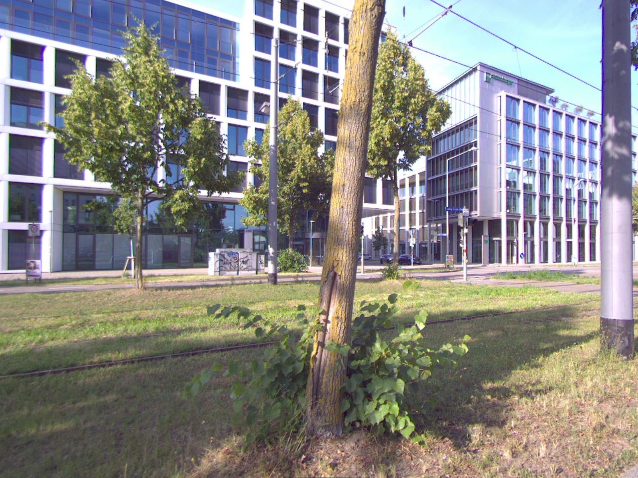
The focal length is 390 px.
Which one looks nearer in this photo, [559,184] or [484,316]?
[484,316]

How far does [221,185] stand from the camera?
43.2 feet

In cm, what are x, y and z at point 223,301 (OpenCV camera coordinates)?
(-243, 153, 1004)

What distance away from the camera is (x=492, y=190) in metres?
57.9

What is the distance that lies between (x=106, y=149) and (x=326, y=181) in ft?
34.7

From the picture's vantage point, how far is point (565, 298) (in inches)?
411

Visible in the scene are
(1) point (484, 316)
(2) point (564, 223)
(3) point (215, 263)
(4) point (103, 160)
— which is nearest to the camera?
(1) point (484, 316)

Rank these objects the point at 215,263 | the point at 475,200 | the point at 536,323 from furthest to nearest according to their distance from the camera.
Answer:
the point at 475,200 > the point at 215,263 > the point at 536,323

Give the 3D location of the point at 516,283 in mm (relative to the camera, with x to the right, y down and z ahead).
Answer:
(7613, 1628, 14970)

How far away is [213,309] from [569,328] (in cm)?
698

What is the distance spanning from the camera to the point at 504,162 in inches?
2290

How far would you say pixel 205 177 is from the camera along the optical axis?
507 inches

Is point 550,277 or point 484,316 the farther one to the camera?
point 550,277

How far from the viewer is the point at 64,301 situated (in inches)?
400

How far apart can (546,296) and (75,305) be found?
39.8 feet

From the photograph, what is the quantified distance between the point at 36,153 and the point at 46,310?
90.9ft

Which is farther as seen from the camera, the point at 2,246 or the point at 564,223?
the point at 564,223

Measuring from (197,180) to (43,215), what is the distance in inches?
997

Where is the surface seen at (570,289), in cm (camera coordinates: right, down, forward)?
(785, 153, 1206)

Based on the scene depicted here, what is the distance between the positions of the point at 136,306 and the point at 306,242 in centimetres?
4353

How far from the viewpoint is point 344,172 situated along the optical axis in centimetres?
277

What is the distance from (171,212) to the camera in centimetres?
1276

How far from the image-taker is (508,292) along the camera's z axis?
1161cm
